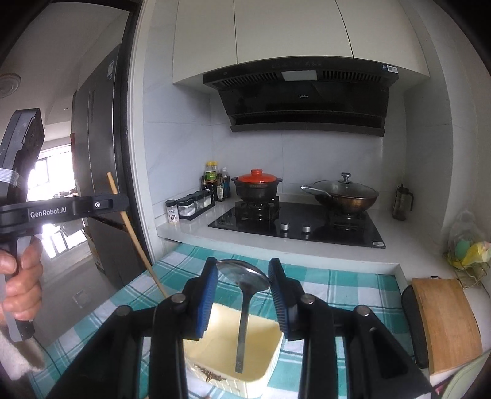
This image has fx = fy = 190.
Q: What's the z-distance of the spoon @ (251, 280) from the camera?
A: Roughly 11.7cm
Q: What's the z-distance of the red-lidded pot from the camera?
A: Roughly 84.9cm
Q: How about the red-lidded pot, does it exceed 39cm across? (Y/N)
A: N
